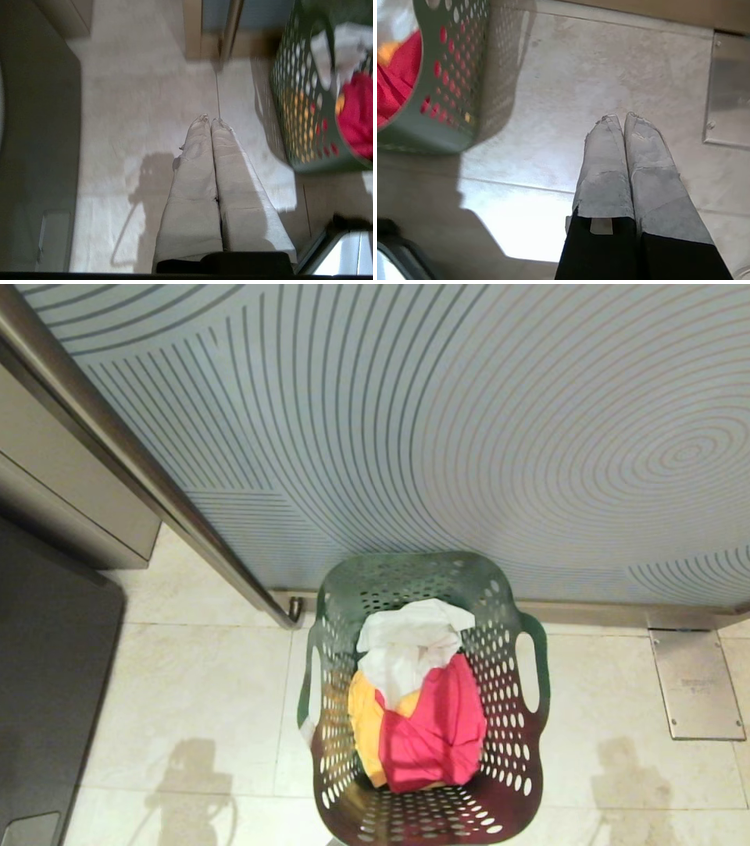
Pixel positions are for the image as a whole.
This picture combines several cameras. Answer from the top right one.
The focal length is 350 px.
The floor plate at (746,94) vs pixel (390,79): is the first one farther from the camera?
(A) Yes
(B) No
A
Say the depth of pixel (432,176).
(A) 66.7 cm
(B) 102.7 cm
A
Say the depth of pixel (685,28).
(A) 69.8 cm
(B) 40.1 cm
A
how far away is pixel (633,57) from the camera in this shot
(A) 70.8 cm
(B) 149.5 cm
A
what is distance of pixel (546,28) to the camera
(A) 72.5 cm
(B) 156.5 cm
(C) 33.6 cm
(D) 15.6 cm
A
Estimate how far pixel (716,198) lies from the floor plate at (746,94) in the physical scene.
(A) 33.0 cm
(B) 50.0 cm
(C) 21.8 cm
C
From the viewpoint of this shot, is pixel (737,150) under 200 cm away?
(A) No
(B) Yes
B
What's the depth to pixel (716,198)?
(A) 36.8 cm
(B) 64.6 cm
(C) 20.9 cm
B
